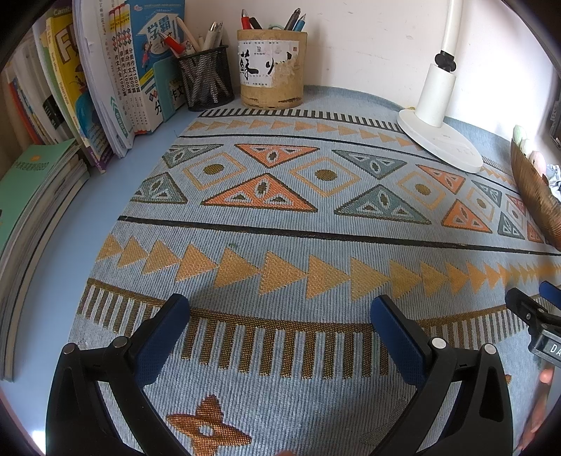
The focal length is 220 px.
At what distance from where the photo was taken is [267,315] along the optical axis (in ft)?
0.370

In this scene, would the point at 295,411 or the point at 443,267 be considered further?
the point at 443,267

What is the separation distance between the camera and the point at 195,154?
204 mm

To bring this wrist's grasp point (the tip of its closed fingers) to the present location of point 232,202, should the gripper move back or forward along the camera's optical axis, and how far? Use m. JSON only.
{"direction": "forward", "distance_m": 0.031}

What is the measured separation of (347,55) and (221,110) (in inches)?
8.89

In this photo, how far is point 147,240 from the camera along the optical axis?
0.141 m

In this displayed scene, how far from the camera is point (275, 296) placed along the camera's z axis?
119mm

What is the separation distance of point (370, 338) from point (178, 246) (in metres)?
0.135

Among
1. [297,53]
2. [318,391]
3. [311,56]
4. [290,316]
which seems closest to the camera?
[318,391]

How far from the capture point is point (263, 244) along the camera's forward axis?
0.139 meters

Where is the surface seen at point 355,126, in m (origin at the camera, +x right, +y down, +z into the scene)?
(0.101, -0.142, 0.243)

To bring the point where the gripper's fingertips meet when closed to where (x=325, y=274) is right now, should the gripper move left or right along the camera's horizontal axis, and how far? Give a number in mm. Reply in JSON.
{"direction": "right", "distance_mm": 29}

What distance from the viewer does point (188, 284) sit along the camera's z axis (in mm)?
122

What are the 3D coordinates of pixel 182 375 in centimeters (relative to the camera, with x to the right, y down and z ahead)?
(-5.1, 7.6, 9.0)

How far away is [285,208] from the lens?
158 millimetres

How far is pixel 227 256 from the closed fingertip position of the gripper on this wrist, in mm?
38

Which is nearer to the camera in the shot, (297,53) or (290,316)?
(290,316)

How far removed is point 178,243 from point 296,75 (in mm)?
258

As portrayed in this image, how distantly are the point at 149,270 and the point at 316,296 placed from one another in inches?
4.32

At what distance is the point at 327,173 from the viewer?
0.597ft

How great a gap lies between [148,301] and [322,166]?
17.8 centimetres

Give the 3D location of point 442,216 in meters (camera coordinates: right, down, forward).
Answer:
(0.150, -0.017, 0.155)

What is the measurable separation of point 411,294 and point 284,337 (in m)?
0.084

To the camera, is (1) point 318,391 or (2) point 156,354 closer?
(2) point 156,354

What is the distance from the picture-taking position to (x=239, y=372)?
0.094 m

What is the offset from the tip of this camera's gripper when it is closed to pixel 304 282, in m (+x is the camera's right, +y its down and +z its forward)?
(0.016, -0.007, -0.006)

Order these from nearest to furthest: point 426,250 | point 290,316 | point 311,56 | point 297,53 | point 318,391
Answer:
1. point 318,391
2. point 290,316
3. point 426,250
4. point 297,53
5. point 311,56
